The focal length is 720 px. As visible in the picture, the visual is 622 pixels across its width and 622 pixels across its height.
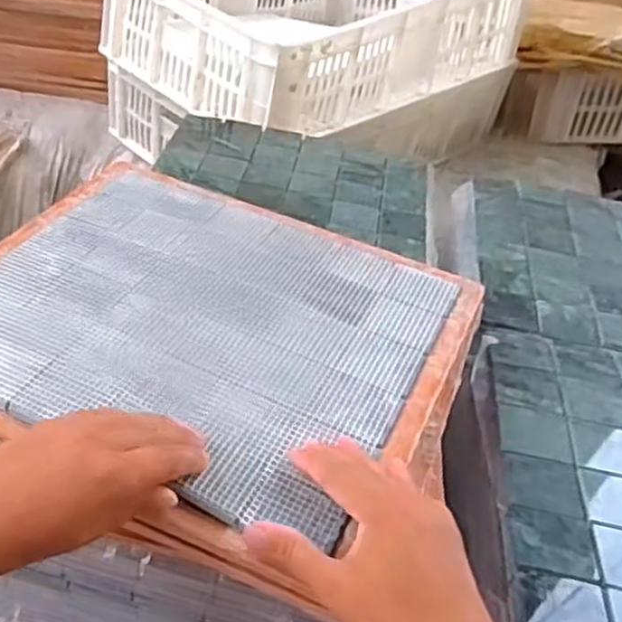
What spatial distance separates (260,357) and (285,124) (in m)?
0.568

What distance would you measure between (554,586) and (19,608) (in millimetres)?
381

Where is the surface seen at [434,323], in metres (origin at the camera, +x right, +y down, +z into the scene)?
(0.082, 0.014, 0.557)

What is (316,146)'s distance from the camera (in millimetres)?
947

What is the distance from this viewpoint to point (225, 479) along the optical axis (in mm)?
396

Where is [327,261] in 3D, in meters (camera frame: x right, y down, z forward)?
(0.006, -0.035, 0.599)

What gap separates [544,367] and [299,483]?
30.1 cm

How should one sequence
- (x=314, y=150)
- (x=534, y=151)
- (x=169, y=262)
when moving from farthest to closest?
(x=534, y=151), (x=314, y=150), (x=169, y=262)

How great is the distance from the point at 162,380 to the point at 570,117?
3.888 ft

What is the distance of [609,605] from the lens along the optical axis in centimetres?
45.7

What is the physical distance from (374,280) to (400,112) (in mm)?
658

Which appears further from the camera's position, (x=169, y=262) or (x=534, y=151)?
(x=534, y=151)

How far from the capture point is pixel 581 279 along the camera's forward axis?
30.81 inches

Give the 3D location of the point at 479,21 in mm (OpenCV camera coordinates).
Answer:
(221, -408, 1198)

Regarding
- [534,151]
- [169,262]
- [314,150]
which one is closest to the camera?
[169,262]

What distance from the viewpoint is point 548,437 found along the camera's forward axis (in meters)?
0.572

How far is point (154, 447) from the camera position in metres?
0.351

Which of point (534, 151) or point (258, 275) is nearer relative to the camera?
point (258, 275)

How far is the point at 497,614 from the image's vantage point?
477 mm

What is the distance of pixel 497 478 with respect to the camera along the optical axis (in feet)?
1.760

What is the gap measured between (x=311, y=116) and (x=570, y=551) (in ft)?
2.312

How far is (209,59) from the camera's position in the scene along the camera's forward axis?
1.008 m
